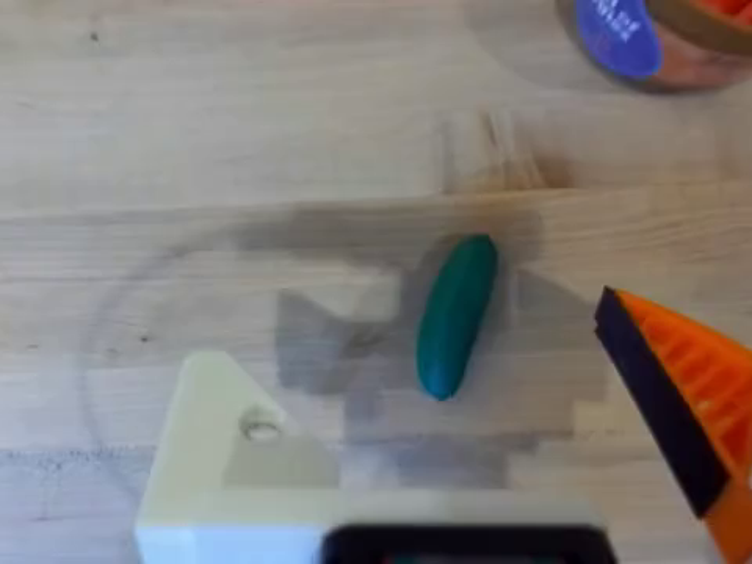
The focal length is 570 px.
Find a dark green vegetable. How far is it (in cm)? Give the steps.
Position in the image: (455, 314)
Opposite edges: (425, 390), (483, 233)
Span in the image = √((483 - 425)² + (390 - 233)²) = 167 px
Real span ≈ 8.9 cm
Depth = focal length · real span / span in the image = 570 · 8.9 / 167 = 30.4 cm
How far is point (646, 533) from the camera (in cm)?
32.3
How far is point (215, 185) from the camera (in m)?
0.332
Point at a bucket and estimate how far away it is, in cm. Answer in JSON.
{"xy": [691, 46], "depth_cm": 24.8}
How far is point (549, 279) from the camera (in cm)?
32.2
